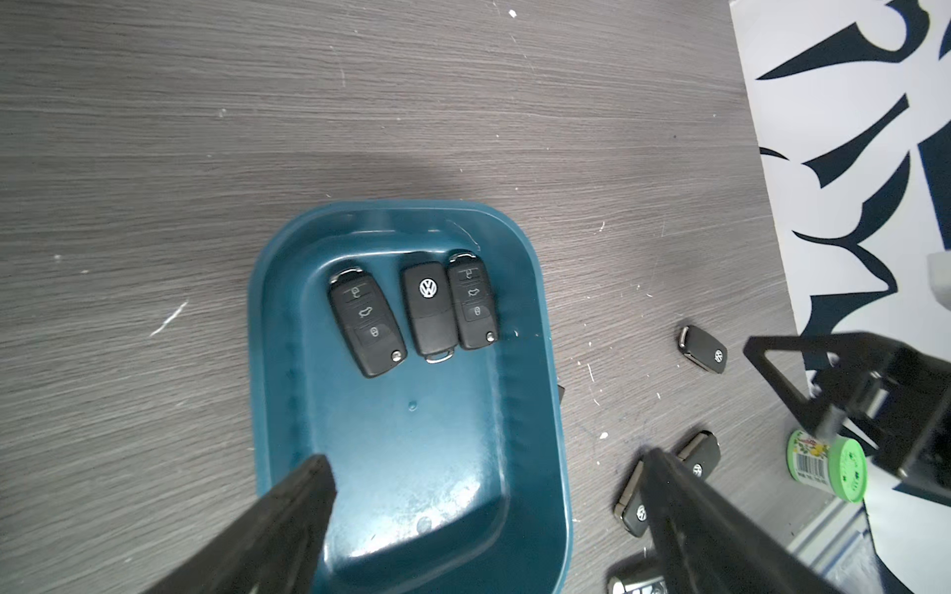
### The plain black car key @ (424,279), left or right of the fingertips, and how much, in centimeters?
From here, 4.0 cm to the left.

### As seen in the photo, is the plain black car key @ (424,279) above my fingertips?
Yes.

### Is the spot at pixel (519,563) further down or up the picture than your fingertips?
In the picture, the spot at pixel (519,563) appears further down.

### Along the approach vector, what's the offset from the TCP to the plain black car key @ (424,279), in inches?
5.9 in ahead.

